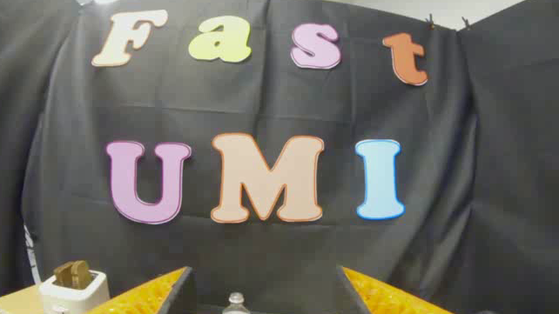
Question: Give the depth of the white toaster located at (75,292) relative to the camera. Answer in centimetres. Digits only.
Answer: 41.0

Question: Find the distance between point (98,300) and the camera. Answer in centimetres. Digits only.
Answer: 46.3

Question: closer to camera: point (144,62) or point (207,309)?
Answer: point (207,309)

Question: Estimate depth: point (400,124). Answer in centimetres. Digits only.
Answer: 94.5

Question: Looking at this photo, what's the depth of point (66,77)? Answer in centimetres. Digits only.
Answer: 86.6

